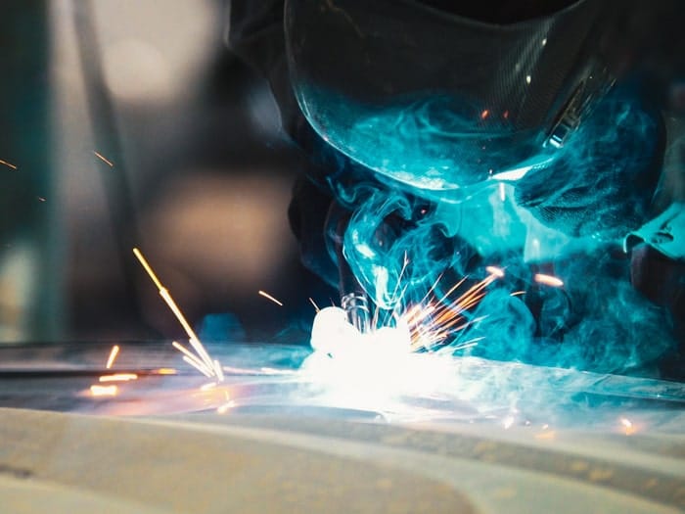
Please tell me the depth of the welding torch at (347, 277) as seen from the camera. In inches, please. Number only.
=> 30.3
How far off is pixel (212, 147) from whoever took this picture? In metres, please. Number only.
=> 0.803
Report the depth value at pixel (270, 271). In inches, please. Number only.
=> 31.3
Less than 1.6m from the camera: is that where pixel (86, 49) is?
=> yes
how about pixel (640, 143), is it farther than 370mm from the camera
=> yes
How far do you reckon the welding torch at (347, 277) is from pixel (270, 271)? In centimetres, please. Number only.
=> 7.2
